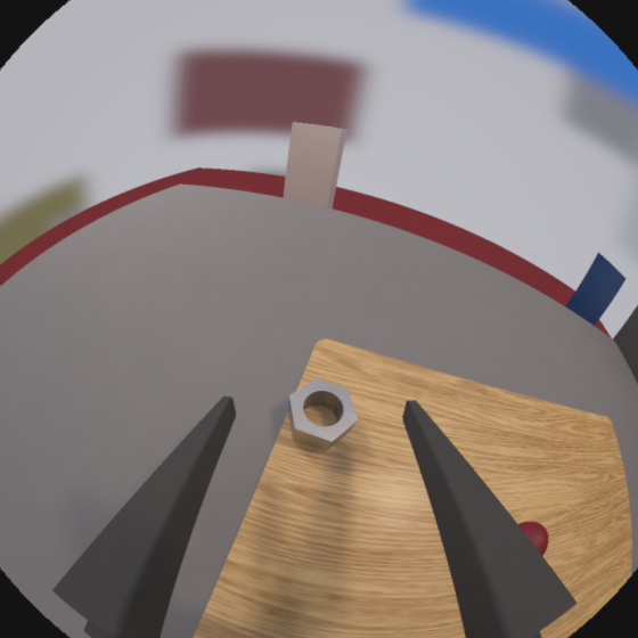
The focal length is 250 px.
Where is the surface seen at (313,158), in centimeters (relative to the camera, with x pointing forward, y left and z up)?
(172.2, 4.1, 127.1)

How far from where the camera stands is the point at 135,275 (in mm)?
244

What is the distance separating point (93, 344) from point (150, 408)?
0.099 metres

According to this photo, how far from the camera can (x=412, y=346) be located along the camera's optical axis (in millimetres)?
228

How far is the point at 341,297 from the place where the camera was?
26.6 centimetres

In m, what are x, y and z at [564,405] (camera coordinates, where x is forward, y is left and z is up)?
(0.190, -0.301, -0.106)

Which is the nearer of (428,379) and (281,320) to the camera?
(428,379)

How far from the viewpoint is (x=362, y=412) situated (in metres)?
0.168

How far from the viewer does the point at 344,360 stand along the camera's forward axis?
0.202m

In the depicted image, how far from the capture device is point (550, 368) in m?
0.235

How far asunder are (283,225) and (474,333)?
0.325 m

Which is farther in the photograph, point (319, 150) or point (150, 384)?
point (319, 150)

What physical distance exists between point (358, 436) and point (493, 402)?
0.140m

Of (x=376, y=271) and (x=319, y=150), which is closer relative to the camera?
(x=376, y=271)

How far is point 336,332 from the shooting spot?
227 millimetres

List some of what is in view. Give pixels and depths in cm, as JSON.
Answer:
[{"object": "nut", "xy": [327, 400], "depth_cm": 16.1}]

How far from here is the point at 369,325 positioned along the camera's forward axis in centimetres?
24.1

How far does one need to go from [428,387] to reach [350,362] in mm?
71
